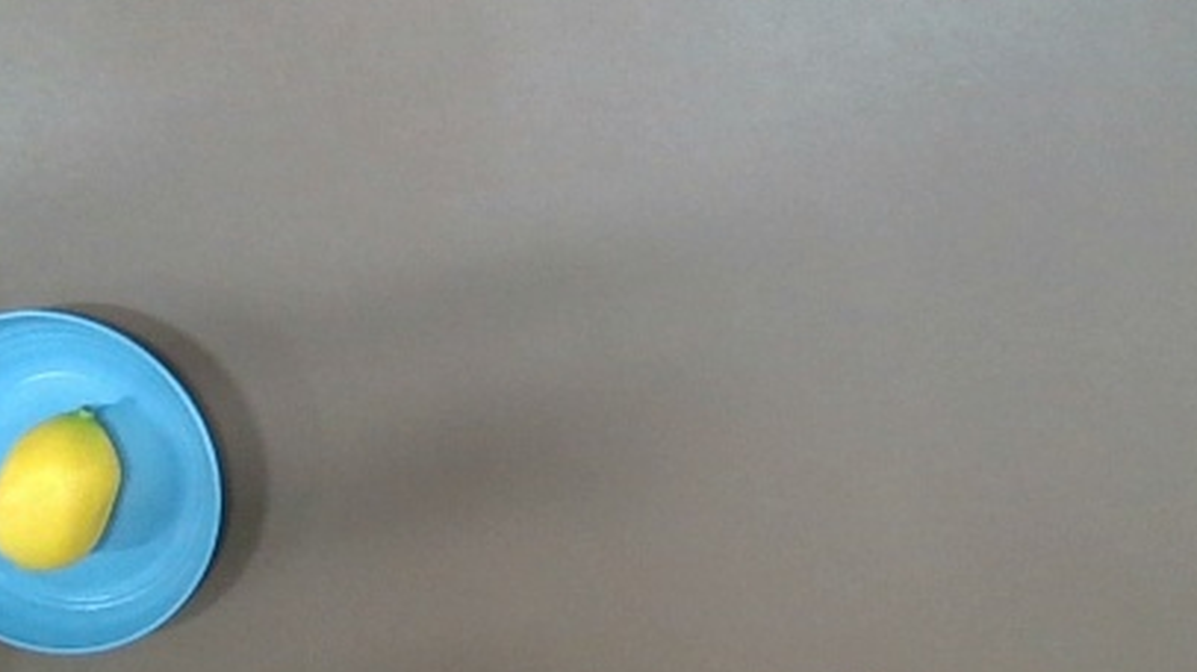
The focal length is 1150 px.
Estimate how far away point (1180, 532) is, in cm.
61.2
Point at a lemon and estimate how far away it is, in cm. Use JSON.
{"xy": [57, 484], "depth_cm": 59.4}
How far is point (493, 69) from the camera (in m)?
0.609
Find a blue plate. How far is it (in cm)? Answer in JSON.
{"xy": [10, 372], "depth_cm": 65.4}
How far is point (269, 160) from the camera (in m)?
0.629
